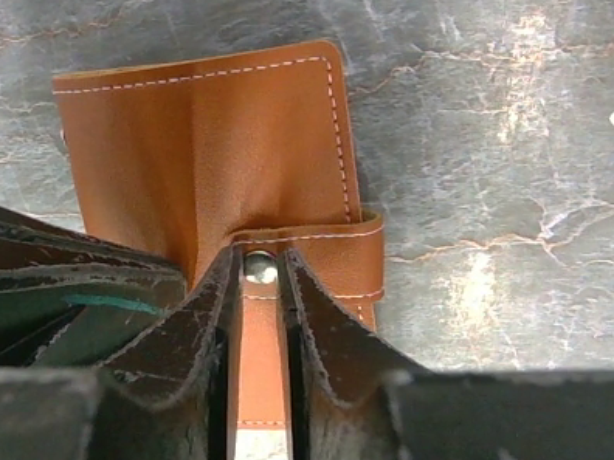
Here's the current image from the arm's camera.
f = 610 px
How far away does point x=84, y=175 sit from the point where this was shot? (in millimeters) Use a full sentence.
The distance from the camera to point x=84, y=175 is 161 millimeters.
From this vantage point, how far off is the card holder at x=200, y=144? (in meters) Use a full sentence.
Looking through the camera, the card holder at x=200, y=144 is about 0.147 meters away.
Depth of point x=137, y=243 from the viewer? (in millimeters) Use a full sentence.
Relative to the camera, point x=137, y=243 sits at a depth of 163 millimeters.
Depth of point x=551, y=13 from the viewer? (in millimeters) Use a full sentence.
From the viewpoint of this photo, point x=551, y=13 is 139 millimeters away.
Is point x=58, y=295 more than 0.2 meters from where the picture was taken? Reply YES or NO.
NO
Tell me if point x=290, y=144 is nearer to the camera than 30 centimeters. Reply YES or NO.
YES
